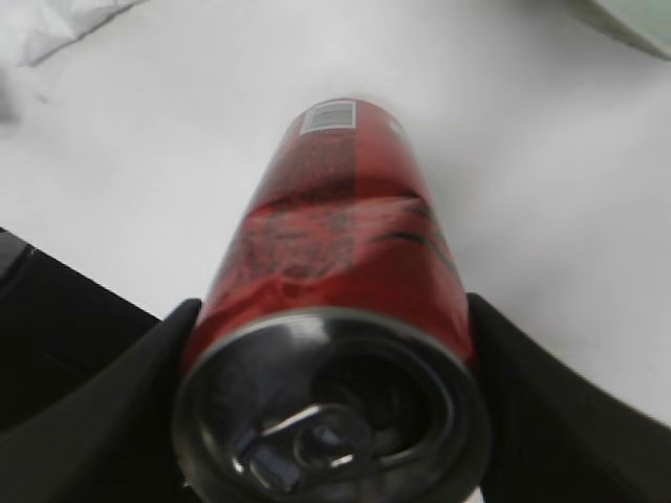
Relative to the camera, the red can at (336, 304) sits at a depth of 7.7 cm.
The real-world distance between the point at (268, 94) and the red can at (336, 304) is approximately 16.1 cm.
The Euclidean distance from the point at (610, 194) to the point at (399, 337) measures 18.4 cm.
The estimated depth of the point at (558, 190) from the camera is 22.4 cm.
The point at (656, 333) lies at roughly 25.0 cm from the camera.
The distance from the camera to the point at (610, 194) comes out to 22.3 cm.
